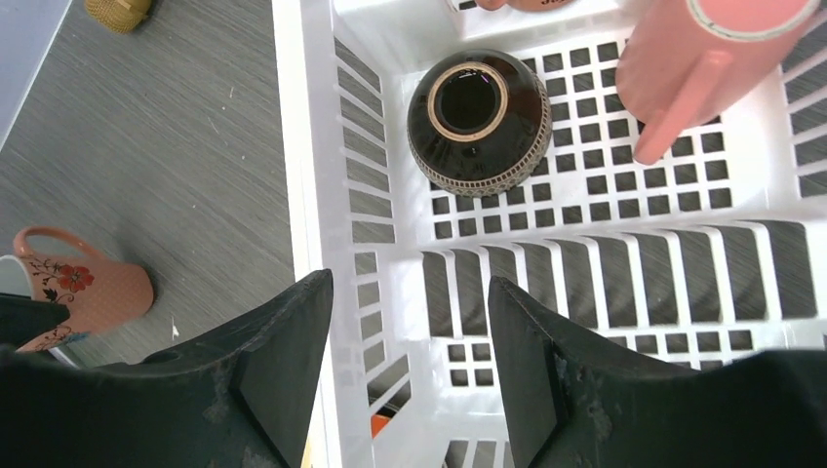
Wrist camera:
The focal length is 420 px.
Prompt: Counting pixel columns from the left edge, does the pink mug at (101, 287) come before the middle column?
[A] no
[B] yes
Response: B

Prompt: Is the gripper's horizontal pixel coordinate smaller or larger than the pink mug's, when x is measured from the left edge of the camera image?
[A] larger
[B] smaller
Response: A

